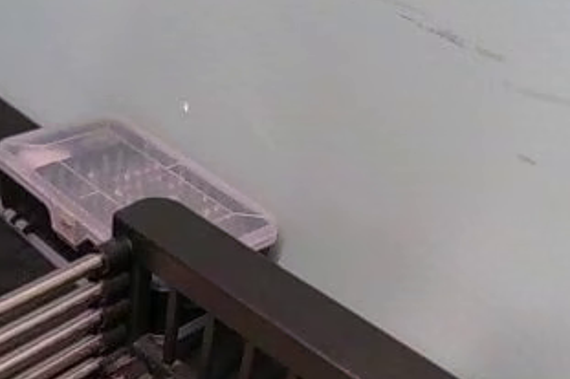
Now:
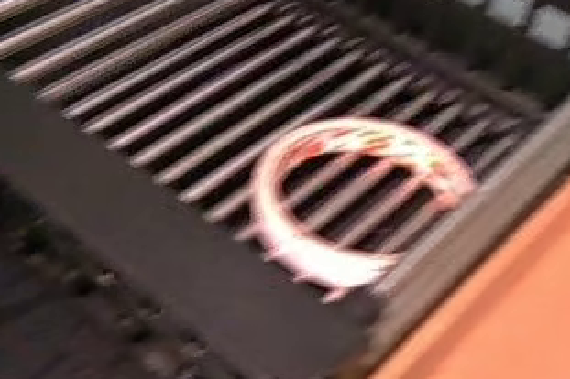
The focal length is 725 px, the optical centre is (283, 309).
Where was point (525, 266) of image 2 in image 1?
out of view
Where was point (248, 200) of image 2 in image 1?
out of view
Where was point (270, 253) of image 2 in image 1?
out of view
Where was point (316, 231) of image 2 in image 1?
out of view
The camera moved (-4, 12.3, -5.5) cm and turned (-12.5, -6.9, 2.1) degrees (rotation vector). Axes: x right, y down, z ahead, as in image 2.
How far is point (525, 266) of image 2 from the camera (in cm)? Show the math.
Same point in image 1: out of view, so can't triangulate
Depth by eye: about 29.9 cm
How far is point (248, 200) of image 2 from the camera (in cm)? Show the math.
Same point in image 1: out of view, so can't triangulate
Depth by eye: about 31.6 cm
